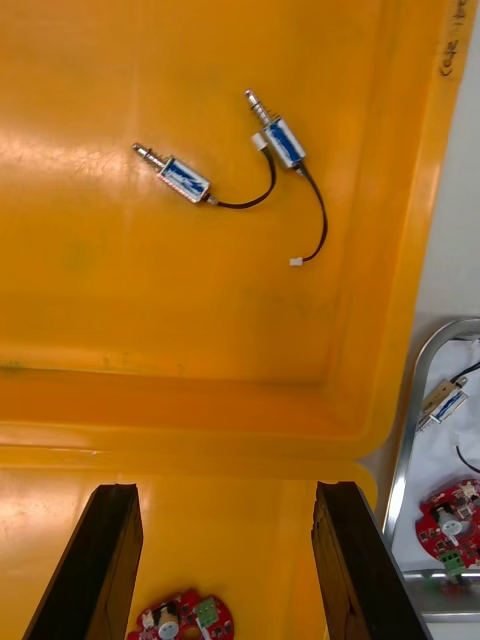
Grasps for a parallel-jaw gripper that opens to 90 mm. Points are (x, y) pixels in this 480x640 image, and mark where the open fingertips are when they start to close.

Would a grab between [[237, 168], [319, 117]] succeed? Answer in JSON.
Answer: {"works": true}

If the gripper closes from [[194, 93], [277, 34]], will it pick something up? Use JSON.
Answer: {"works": false, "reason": "misses"}

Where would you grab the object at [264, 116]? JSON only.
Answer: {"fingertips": [[255, 160], [301, 124]]}

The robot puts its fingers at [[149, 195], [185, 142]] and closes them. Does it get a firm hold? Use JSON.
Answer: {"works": true}

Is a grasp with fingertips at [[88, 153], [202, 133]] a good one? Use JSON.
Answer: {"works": false, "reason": "slips"}

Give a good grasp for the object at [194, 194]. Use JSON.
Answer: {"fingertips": [[188, 219], [208, 157]]}

